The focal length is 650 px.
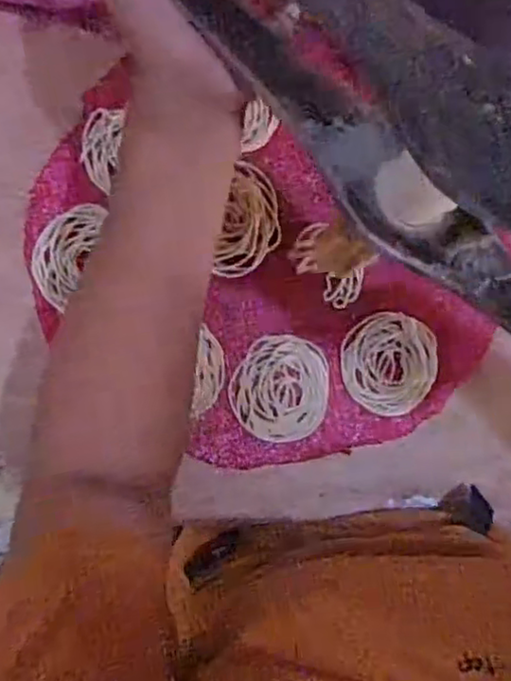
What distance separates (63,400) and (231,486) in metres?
0.151

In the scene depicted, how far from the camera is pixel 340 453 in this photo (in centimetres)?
48.4

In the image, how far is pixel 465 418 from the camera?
513 mm

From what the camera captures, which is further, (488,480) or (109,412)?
(488,480)

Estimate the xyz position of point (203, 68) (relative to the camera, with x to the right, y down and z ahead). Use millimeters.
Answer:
(-26, -139, 336)

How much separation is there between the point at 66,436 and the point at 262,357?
161 mm

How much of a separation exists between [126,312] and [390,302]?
0.707ft

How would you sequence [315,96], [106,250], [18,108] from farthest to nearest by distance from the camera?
[18,108] > [106,250] > [315,96]

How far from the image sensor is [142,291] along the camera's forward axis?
36.6 centimetres

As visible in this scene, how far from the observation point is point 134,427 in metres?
0.371

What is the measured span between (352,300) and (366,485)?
14.0 cm

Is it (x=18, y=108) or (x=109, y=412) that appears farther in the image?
(x=18, y=108)

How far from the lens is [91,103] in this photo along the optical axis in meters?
0.448

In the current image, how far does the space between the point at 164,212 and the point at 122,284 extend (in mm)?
46

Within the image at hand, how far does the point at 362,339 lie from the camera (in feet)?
1.610

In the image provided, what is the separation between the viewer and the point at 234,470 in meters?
0.464

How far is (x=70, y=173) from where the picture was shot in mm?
448

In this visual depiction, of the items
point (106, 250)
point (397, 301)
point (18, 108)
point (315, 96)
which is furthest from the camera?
point (397, 301)

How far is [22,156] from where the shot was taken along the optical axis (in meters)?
0.445

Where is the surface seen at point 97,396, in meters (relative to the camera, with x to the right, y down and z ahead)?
(-0.088, 0.032, 0.368)

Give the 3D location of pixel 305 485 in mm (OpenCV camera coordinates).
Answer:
(36, 106, 475)

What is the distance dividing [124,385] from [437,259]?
0.184 meters
